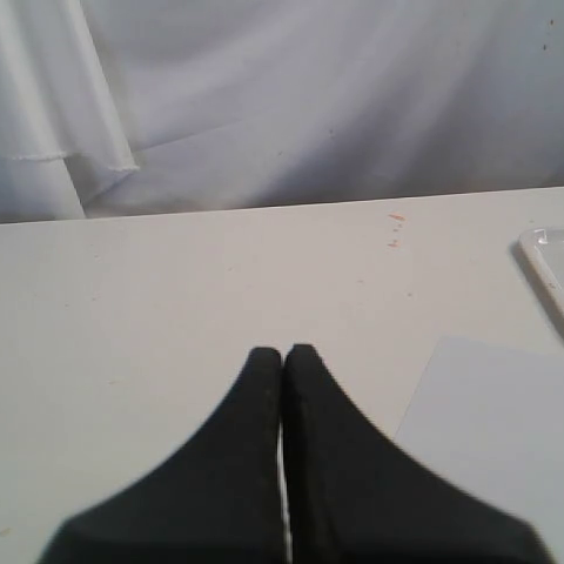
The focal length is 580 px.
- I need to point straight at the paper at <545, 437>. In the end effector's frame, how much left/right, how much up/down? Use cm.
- Right by 16.1 cm, then down by 15.7 cm
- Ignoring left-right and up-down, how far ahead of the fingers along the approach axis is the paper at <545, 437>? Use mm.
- 194 mm
